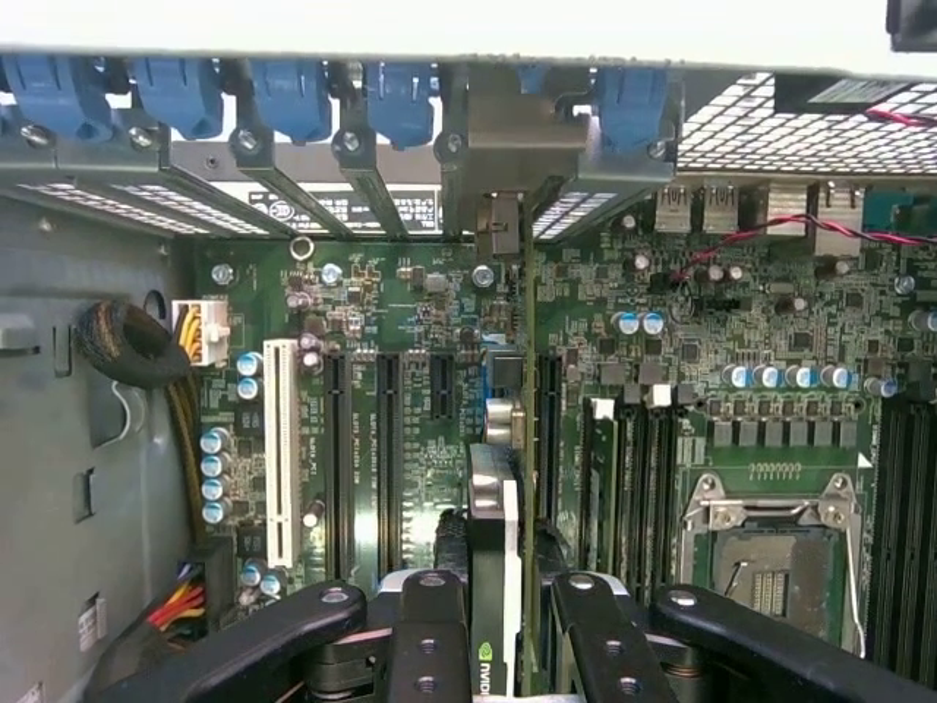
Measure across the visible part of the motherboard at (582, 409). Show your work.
Real size: about 27.4 cm
Edges: (203, 381), (879, 432)
Apparent size = sqrt((879 - 203)^2 + (432 - 381)^2) = 678 px
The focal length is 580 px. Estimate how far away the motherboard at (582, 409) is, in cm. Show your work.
Depth = focal length * real size / apparent size = 580 * 27.4 / 678 = 23.4 cm
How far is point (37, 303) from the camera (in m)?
0.146
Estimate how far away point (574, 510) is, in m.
0.231
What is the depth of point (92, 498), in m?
0.169
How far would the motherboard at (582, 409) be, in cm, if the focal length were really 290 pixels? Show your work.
Depth = focal length * real size / apparent size = 290 * 27.4 / 678 = 11.7 cm
